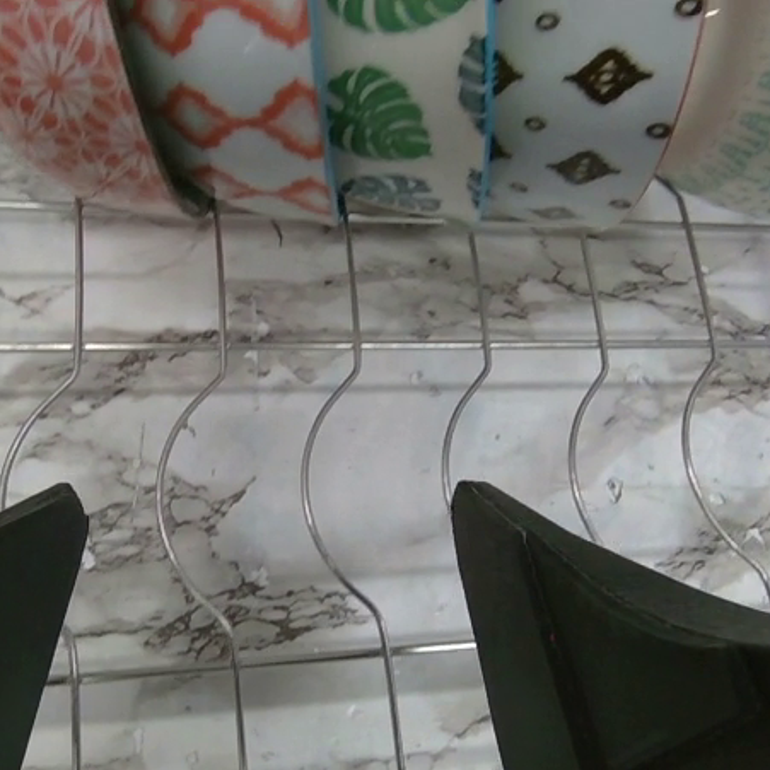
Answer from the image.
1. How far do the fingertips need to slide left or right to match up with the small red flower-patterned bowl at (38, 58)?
Left: 4.0 cm
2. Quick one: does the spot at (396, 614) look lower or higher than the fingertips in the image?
Lower
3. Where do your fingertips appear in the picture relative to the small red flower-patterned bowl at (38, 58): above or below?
Below
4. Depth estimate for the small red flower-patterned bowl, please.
12.0 cm
